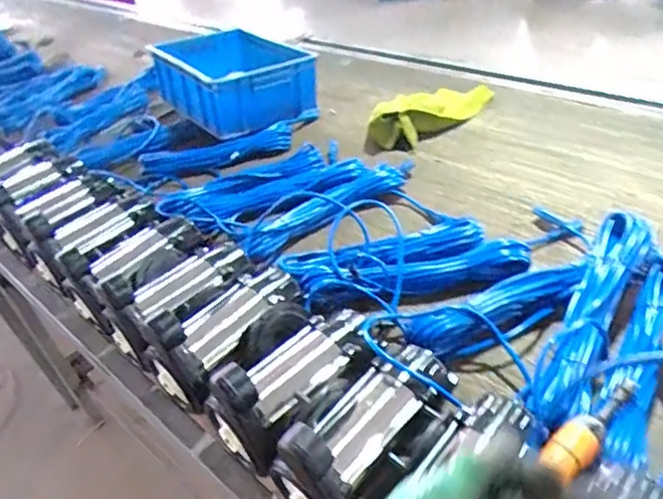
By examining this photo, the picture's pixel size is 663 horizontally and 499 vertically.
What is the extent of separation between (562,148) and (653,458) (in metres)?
0.715

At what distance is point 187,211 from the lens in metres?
1.149

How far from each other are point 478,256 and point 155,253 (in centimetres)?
54.7

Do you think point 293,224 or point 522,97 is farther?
point 522,97

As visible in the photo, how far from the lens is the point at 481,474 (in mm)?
348

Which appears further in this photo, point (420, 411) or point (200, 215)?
point (200, 215)

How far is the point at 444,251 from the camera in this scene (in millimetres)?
953

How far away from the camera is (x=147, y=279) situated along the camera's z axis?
37.96 inches

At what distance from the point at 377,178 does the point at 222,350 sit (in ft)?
1.695

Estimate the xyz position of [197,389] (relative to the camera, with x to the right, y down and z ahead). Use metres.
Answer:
(-0.185, 0.193, 0.795)

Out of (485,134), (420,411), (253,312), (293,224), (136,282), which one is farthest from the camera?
(485,134)

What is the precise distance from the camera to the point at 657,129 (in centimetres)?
120.9

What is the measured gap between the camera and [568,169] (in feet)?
3.756

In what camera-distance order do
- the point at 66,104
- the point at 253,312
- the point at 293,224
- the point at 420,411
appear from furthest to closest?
the point at 66,104 → the point at 293,224 → the point at 253,312 → the point at 420,411

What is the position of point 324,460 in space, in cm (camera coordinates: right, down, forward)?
(-0.7, 21.3, 58.4)

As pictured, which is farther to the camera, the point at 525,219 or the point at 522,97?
the point at 522,97

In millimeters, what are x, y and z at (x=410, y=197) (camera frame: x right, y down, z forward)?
(157, -103, 1148)

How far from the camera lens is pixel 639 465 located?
0.638m

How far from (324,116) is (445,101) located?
1.054 ft

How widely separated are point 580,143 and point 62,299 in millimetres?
1080

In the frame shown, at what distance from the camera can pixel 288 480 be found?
642 mm

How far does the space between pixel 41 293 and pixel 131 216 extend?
0.740 feet

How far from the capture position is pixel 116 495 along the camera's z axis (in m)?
1.798
